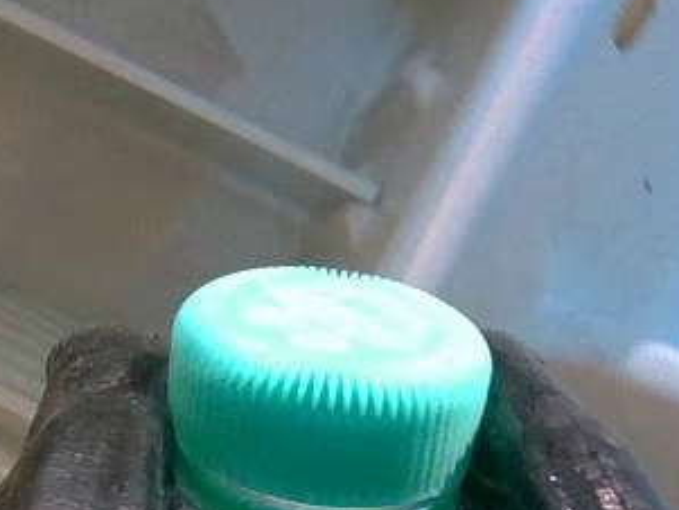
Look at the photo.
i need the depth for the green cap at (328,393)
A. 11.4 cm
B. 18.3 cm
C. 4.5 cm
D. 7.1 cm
D
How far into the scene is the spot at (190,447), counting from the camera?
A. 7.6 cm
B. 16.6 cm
A
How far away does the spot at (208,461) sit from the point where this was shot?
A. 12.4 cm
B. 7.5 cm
B
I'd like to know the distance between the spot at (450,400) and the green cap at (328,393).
1.1 cm
